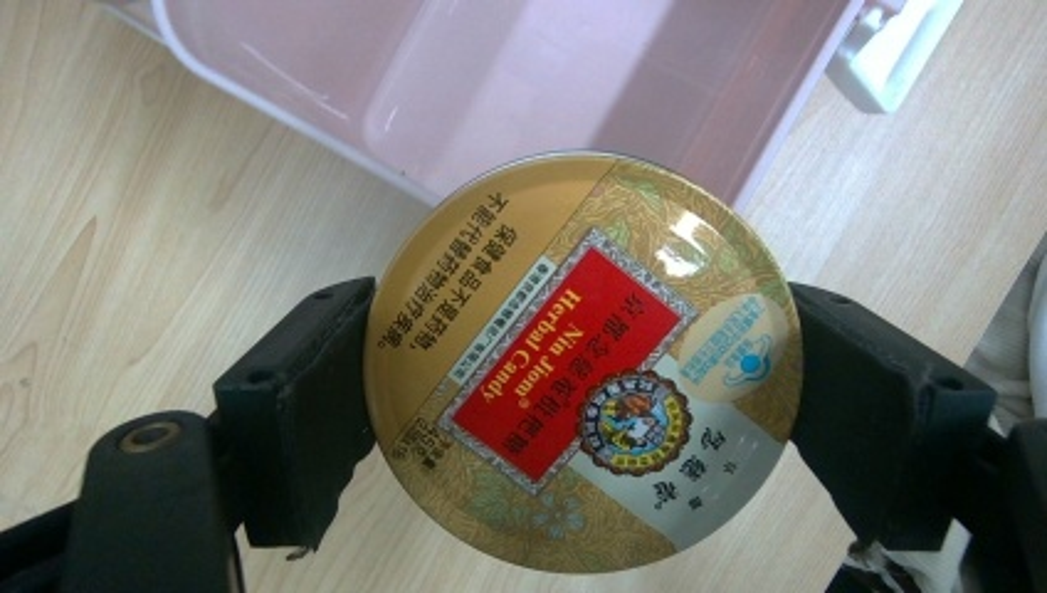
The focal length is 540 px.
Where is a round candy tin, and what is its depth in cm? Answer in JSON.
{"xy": [583, 354], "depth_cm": 8.1}
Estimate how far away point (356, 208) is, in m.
0.261
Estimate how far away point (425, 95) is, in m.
0.252
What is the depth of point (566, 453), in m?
0.084
